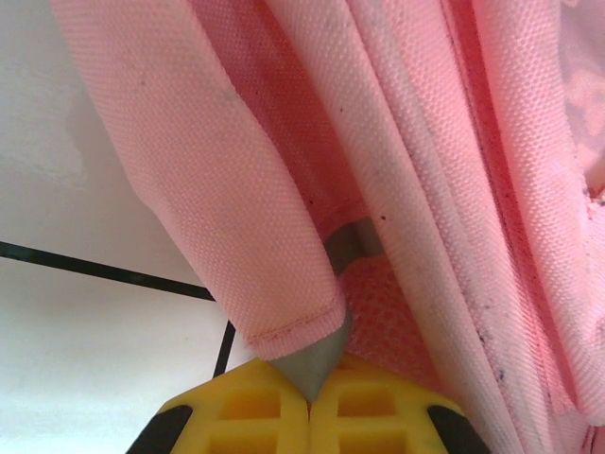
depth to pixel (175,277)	0.124 metres.
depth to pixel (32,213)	0.105 metres.
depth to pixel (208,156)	0.068 metres.
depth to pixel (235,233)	0.070 metres.
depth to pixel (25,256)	0.104 metres.
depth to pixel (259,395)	0.071 metres.
